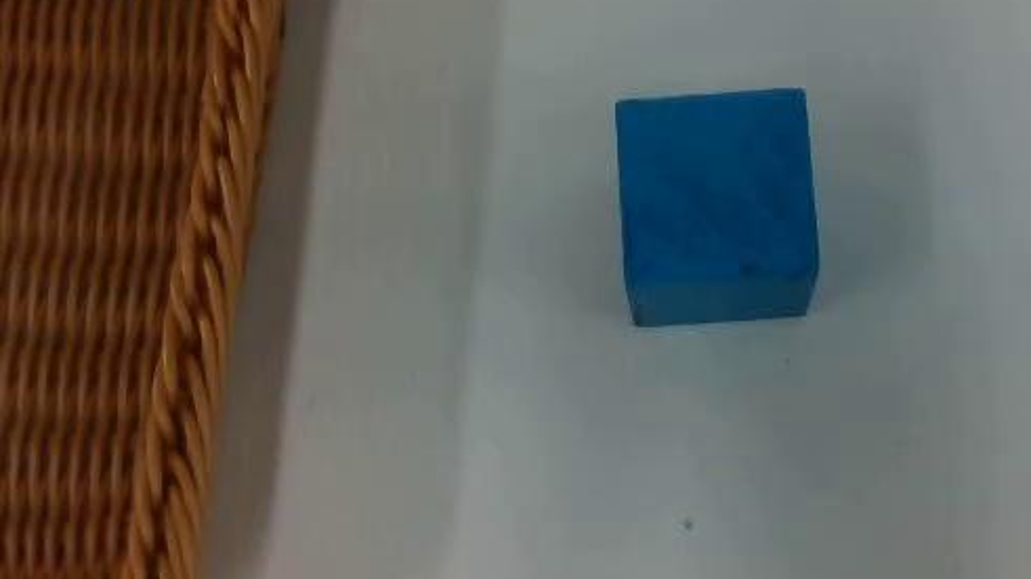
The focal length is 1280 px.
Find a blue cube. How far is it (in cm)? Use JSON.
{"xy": [714, 204], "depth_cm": 32.1}
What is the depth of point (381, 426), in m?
0.364
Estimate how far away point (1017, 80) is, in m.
0.382
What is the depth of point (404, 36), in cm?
39.1
